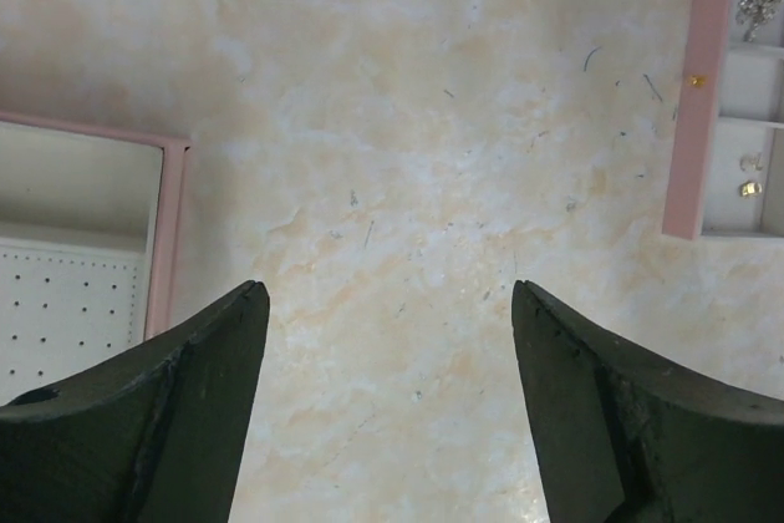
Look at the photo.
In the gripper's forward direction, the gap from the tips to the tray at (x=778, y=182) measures 20.2 centimeters.
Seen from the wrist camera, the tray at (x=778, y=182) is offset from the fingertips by 29.3 centimeters to the right.
